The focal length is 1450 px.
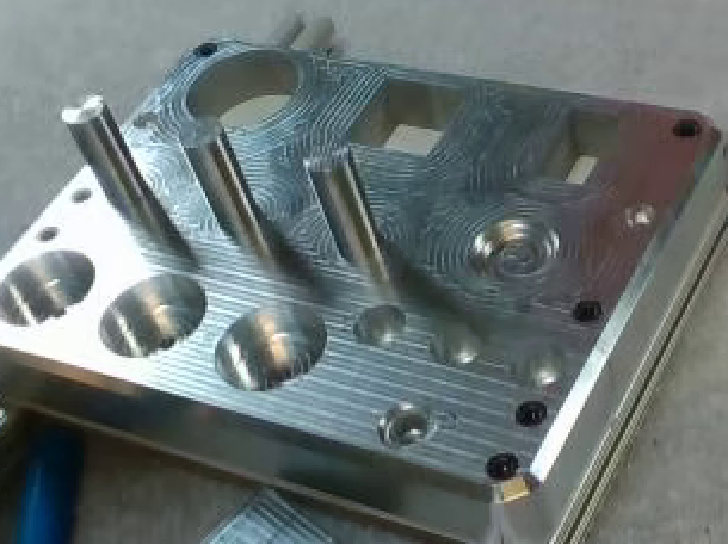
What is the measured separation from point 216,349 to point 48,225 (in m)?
0.111

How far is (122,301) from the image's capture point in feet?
1.798

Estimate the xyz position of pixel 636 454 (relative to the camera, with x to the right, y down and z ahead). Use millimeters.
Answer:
(97, 65, 510)

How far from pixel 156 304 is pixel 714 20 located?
0.981 ft

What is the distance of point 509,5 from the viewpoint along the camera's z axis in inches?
28.25

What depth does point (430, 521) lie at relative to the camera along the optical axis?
475mm

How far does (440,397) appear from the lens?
0.475 metres

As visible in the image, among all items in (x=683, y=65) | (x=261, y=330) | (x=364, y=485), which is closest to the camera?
(x=364, y=485)

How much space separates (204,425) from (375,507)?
0.224 feet

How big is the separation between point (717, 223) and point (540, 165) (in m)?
0.073

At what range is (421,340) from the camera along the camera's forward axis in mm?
495

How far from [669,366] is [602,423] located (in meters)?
0.059

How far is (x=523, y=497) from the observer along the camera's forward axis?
44.5 centimetres

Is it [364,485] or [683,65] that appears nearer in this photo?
[364,485]

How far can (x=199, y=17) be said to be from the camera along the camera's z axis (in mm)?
773

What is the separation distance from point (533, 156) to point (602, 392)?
0.111m

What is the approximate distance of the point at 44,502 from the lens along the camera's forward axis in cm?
54.6

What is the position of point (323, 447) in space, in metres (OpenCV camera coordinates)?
(-0.013, 0.058, 0.478)

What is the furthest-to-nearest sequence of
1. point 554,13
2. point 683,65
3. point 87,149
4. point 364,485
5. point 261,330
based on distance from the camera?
point 554,13
point 683,65
point 87,149
point 261,330
point 364,485

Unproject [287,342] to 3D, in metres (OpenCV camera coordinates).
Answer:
(-0.027, 0.025, 0.518)

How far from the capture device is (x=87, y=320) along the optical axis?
0.544 m

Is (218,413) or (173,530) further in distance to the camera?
(173,530)

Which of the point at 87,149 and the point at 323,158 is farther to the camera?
the point at 87,149
